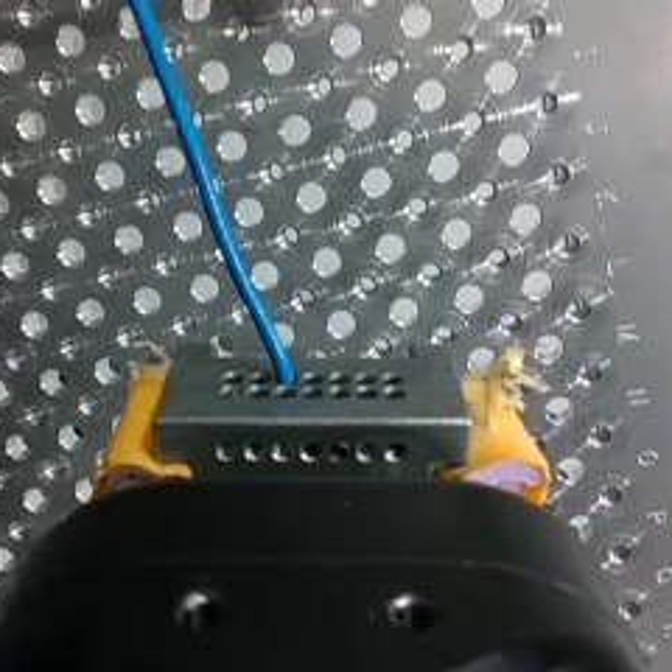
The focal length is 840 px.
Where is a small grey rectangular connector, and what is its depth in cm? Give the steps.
Location: (371, 418)
Edge pixels: (157, 414), (465, 411)
Span in pixels = sqrt((465 - 157)**2 + (414 - 411)**2) = 308 px
Actual span ~ 4.3 cm
Distance = focal length * actual span / span in pixels = 840 * 4.3 / 308 = 11.7 cm
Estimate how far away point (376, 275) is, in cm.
25.7
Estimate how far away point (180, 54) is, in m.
0.250
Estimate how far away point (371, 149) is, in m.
0.248
